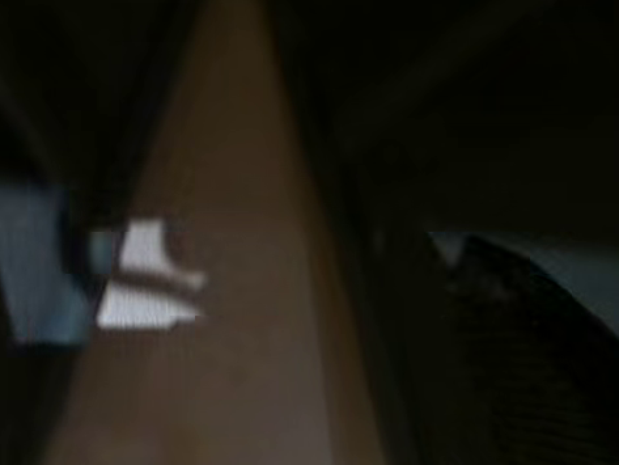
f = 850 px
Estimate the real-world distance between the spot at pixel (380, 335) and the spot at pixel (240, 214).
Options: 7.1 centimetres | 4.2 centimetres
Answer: 4.2 centimetres
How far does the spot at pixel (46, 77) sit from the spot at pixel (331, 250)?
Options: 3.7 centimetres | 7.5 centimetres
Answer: 7.5 centimetres
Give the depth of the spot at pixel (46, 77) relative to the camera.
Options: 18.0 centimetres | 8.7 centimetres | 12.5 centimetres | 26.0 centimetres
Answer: 18.0 centimetres
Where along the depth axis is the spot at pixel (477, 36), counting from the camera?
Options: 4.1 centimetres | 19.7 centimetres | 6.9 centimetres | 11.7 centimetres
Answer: 19.7 centimetres
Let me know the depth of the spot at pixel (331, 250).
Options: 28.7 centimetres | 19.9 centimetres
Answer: 19.9 centimetres
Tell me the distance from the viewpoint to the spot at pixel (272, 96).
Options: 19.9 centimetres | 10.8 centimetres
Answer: 19.9 centimetres
